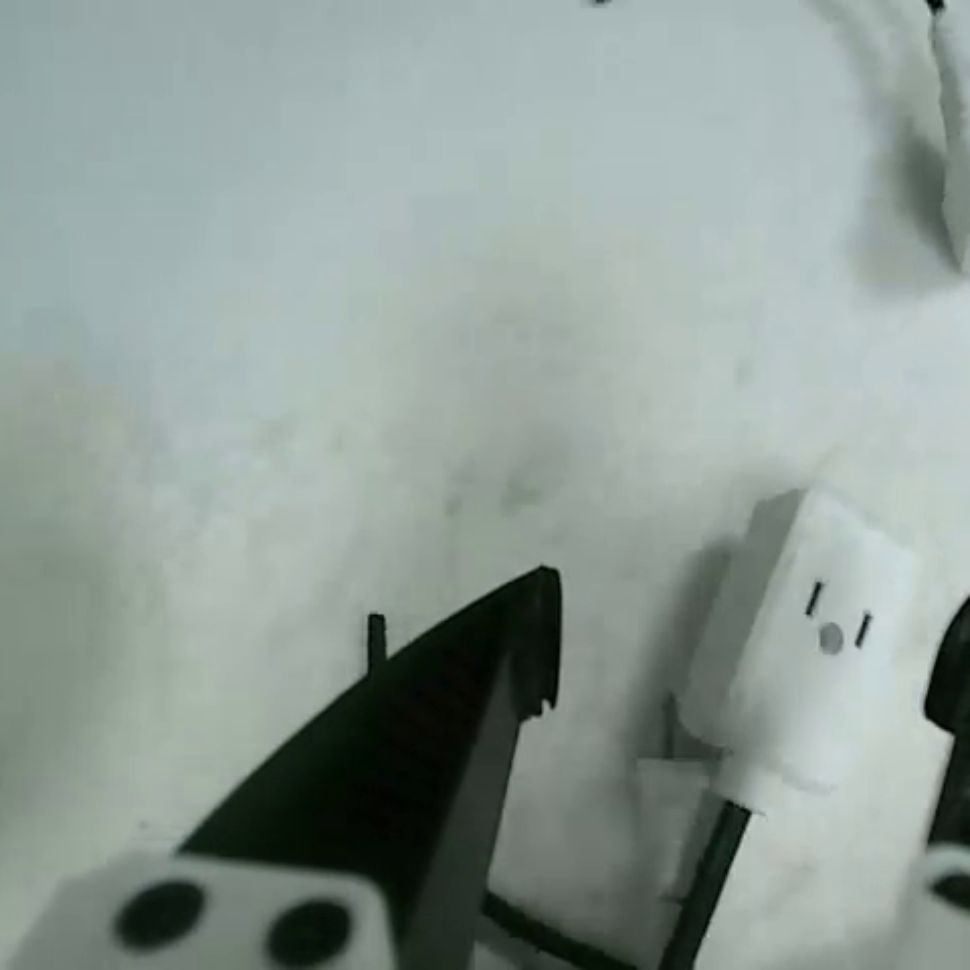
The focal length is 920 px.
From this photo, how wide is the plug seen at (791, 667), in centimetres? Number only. 3.5
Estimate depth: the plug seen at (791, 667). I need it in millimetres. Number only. 170
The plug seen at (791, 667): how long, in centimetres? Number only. 5.9
